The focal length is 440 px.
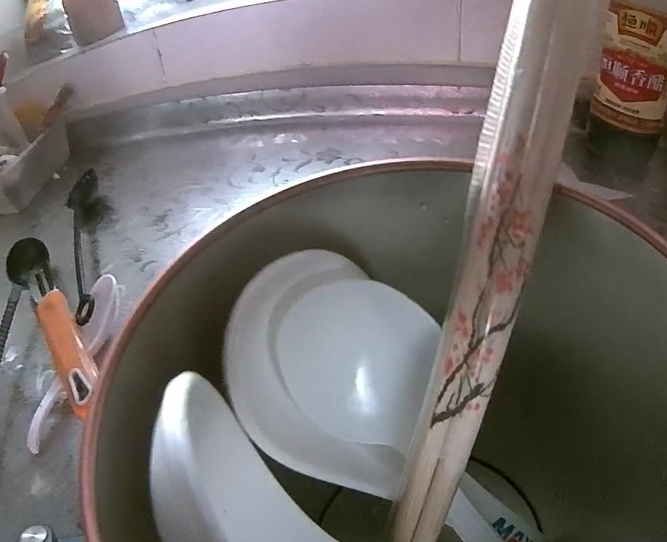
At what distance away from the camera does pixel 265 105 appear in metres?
0.405

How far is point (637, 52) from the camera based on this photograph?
228 millimetres

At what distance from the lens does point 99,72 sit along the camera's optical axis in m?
0.417

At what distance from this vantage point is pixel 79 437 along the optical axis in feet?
0.662

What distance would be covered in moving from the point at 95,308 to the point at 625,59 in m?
0.387

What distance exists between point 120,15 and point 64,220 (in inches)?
9.31

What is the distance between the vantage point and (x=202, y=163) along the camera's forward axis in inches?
14.96

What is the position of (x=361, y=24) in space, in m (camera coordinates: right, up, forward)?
(0.014, 0.213, 0.342)

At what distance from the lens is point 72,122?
455 mm

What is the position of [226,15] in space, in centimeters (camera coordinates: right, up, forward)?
(-11.1, 23.6, 35.7)

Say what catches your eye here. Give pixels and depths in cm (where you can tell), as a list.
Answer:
- orange peeler (62, 330): 22.7 cm
- black measuring spoon (23, 262)
- vinegar bottle (634, 42): 22.5 cm
- white caddy (9, 172)

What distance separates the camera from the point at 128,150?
0.438 meters

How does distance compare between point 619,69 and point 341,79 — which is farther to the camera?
point 341,79

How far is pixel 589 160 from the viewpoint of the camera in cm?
30.7

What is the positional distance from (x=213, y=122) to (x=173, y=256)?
193 mm

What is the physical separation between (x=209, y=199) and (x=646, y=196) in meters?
0.336

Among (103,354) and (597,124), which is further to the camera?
(597,124)

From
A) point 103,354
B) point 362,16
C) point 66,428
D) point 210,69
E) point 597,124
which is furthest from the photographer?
point 210,69
